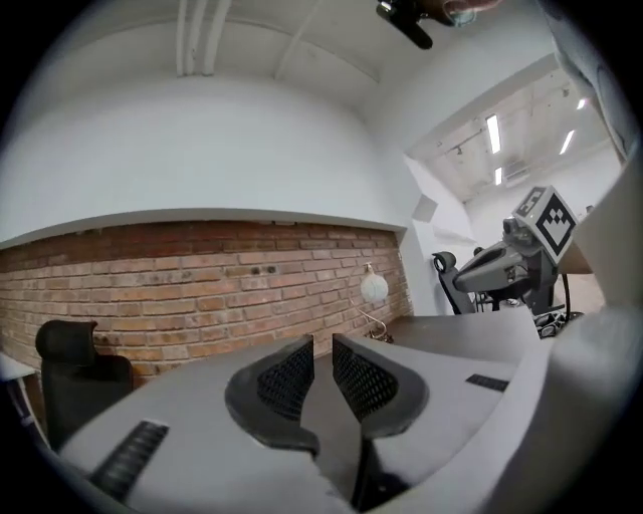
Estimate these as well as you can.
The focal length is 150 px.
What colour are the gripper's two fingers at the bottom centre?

Black

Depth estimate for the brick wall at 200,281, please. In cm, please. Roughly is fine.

52 cm

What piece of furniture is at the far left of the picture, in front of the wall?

An office chair

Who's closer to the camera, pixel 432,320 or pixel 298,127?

Pixel 432,320

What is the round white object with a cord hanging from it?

A lamp

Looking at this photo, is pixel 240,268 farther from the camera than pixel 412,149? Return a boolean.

False

